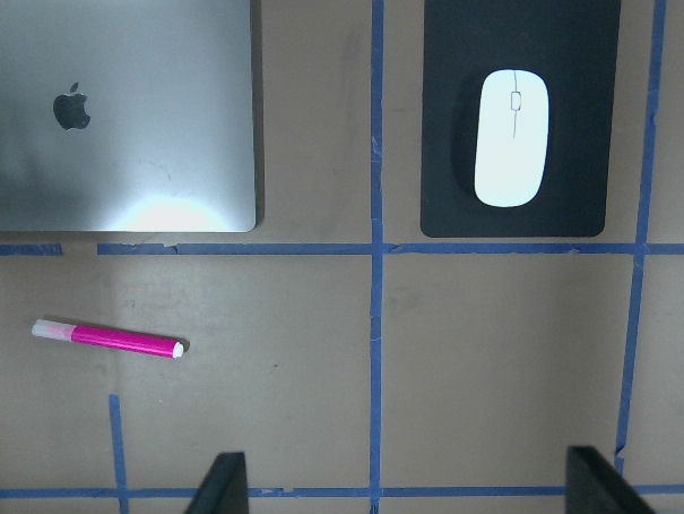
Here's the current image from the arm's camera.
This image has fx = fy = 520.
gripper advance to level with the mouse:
286 millimetres
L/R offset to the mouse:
right 109 millimetres
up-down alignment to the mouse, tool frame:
up 133 millimetres
